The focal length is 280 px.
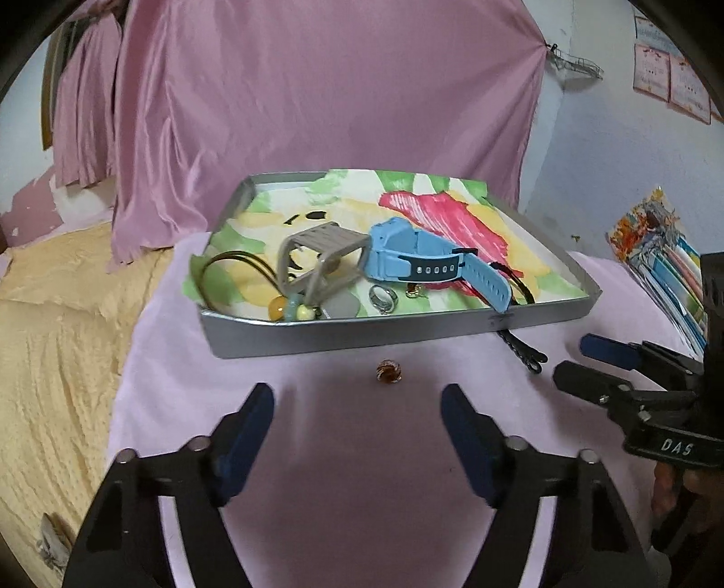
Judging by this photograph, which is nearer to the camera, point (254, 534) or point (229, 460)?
point (229, 460)

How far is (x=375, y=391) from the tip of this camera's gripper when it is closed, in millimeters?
22

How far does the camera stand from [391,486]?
0.112 meters

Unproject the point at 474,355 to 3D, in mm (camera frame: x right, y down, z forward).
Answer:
(78, 27, 175)

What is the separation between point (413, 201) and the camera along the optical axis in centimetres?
32.8

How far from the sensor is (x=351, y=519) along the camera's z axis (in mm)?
99

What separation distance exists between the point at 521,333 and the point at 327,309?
153mm

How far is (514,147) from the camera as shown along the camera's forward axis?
0.891m

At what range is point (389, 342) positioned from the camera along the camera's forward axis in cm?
16.8

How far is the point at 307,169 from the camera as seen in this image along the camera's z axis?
0.815 meters

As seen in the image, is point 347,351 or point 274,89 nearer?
point 347,351

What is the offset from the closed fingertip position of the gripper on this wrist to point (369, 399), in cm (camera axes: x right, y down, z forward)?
(0.6, 1.0, 1.4)

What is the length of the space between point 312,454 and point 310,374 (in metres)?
0.046

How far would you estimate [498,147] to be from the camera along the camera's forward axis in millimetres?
874

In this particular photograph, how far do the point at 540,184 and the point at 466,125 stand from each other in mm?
610

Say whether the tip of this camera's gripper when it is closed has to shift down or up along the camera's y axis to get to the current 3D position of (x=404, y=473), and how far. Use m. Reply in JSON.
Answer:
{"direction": "down", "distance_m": 0.041}

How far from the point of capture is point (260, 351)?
14.9 centimetres

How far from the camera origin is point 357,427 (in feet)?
0.436

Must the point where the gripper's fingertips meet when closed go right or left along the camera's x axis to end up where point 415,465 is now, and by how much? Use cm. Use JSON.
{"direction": "right", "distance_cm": 2.9}

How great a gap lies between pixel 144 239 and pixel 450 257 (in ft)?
2.561

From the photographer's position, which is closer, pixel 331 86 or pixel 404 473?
pixel 404 473

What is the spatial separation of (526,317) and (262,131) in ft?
2.861

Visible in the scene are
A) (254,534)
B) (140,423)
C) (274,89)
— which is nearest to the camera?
(254,534)

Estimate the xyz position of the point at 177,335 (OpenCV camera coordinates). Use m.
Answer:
(-0.118, 0.013, 0.155)

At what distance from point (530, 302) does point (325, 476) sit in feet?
0.710

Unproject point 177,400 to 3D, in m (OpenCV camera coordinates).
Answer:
(-0.099, 0.047, 0.125)

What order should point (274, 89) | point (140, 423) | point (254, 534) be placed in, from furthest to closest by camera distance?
1. point (274, 89)
2. point (140, 423)
3. point (254, 534)
